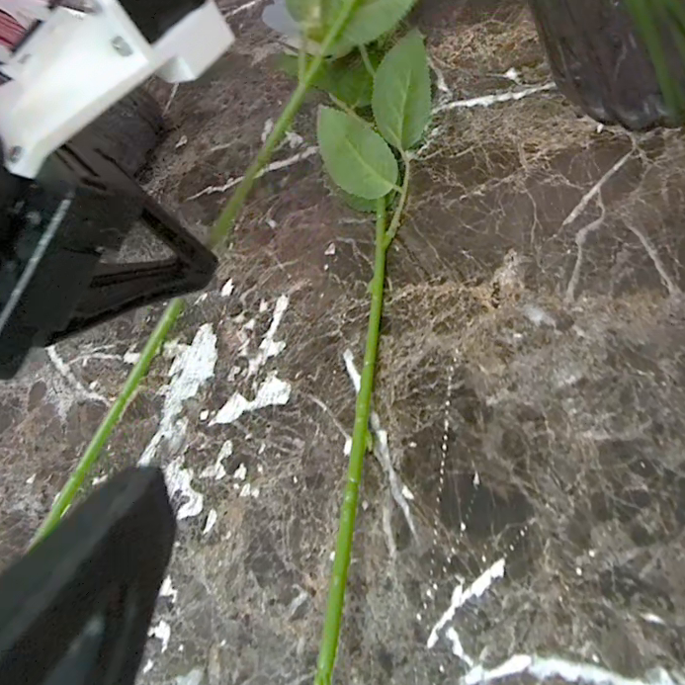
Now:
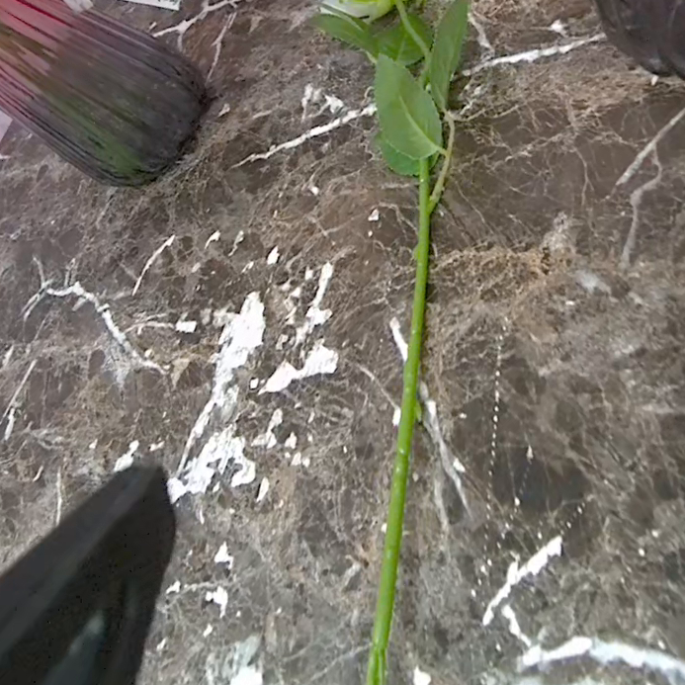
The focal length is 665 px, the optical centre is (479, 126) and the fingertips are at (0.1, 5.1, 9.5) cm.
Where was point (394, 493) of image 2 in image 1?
[344, 521]
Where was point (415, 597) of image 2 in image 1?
[361, 623]
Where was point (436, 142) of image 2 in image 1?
[391, 181]
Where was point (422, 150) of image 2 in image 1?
[377, 188]
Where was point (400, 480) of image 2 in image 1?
[350, 508]
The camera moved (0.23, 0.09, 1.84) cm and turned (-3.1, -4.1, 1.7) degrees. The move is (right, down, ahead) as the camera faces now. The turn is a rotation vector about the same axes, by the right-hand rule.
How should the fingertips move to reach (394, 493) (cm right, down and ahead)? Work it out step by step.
Match in image 1: (344, 521)
Lens distortion: small, but non-square pixels can throw off triangulation
Estimated depth ≈ 26.3 cm
Right of the camera ≈ -3.4 cm
Down from the camera ≈ 13.6 cm
From the fingertips = (right, down, depth) - fingertips = (-3.4, 13.6, 26.3) - (0.1, 5.1, 9.5) = (-3.5, 8.5, 16.8) cm
Is that point where the fingertips would close? no
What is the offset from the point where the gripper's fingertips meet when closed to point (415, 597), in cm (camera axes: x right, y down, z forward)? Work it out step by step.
Match in image 1: (361, 623)
Lens distortion: small
Corrected for the turn = (361, 623) rotated by (3.1, 4.1, -1.7) degrees = (427, 567)
Parallax in y = 567 - 597 = -30 px
Pixels from centre = 567 - 126 = 441 px
Depth = (focal length · move down - pixels from centre · move ahead) / parallax = (665 · 0.09 - 441 · 1.84) / (-30) = (59.85 - 811.44) / (-30) = -751.59 / (-30) = 25.1 cm
Right of the camera ≈ -2.4 cm
Down from the camera ≈ 16.7 cm
From the fingertips = (right, down, depth) - fingertips = (-2.4, 16.7, 25.1) - (0.1, 5.1, 9.5) = (-2.5, 11.6, 15.6) cm
Is that point where the fingertips would close? no
